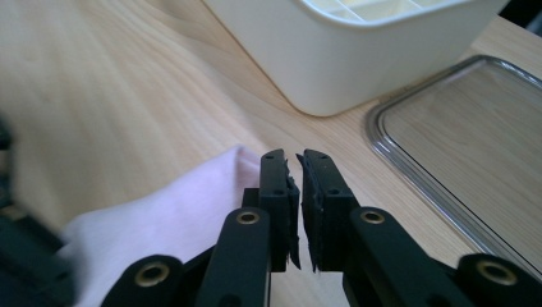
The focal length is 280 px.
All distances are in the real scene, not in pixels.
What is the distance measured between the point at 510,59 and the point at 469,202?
0.698ft

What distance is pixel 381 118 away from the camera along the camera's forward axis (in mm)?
202

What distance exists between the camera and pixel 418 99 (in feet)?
0.744

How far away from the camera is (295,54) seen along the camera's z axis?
0.175 meters

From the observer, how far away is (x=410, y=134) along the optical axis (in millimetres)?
202

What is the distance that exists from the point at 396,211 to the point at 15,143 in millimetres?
228

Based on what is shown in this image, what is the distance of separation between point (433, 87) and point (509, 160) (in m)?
0.079

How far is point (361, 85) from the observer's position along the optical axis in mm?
185

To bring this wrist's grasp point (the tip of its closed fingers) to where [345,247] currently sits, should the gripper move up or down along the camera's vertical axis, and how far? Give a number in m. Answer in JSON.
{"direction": "down", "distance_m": 0.017}

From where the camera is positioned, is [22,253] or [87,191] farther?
[87,191]

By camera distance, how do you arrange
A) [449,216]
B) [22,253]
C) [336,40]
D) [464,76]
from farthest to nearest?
[464,76]
[449,216]
[336,40]
[22,253]

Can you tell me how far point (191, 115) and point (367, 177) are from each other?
124 millimetres

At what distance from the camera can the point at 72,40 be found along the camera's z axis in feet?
0.731

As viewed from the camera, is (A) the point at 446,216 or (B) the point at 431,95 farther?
(B) the point at 431,95

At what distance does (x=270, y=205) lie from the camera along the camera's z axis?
0.215 feet

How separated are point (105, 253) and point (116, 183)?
0.051 metres

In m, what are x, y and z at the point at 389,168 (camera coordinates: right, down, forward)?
(0.079, 0.010, 0.184)

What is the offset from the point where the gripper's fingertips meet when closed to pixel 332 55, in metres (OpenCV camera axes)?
(0.026, -0.061, 0.043)

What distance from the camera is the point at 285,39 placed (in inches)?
6.99

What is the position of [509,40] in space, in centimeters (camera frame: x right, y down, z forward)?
(26.9, -12.7, 31.1)

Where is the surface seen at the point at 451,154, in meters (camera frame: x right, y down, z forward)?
(0.129, 0.001, 0.197)

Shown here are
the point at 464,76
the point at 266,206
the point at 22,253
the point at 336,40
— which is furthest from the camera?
the point at 464,76

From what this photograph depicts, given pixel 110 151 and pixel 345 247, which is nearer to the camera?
pixel 345 247

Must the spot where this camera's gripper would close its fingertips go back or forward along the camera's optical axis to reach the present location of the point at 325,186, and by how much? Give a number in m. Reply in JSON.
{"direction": "back", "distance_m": 0.042}

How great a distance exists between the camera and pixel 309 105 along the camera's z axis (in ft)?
0.633

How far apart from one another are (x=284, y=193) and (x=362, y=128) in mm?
153

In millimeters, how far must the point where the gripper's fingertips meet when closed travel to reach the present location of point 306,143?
78
